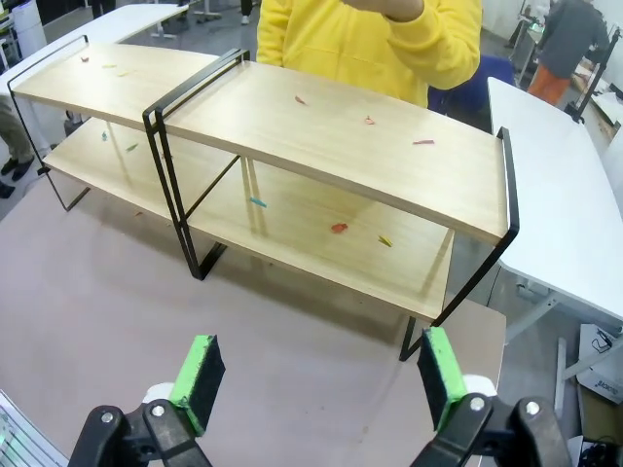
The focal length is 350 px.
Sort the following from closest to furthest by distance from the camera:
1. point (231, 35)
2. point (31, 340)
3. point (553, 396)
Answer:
point (31, 340) → point (553, 396) → point (231, 35)

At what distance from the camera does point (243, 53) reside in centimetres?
47.2

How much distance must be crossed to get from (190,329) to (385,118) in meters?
0.463

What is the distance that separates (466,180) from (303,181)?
29.7 cm

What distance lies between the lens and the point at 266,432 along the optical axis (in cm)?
48.9

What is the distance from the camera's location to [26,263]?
0.609 meters

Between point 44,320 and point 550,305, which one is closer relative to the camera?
point 44,320

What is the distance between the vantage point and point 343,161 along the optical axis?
1.161 ft

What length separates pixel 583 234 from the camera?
80.9cm

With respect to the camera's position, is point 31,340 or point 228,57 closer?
point 228,57

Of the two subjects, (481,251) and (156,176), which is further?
(481,251)

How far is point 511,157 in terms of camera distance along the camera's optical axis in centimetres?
37.2

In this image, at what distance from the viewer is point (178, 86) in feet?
1.305

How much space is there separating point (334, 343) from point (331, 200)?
0.798 feet

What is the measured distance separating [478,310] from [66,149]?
921 millimetres

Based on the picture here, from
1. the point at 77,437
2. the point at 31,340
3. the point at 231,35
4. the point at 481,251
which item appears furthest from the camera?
the point at 231,35

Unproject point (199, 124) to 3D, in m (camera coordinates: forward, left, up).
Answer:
(0.373, 0.127, 0.133)

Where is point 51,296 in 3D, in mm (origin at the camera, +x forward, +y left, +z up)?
(575, 529, -113)

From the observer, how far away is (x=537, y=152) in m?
1.025

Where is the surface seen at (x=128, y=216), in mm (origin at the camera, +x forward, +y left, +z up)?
(712, 404, 54)

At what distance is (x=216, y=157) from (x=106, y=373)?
436 mm

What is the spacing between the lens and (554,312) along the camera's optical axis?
1541 millimetres

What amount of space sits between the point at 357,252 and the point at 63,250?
625 millimetres
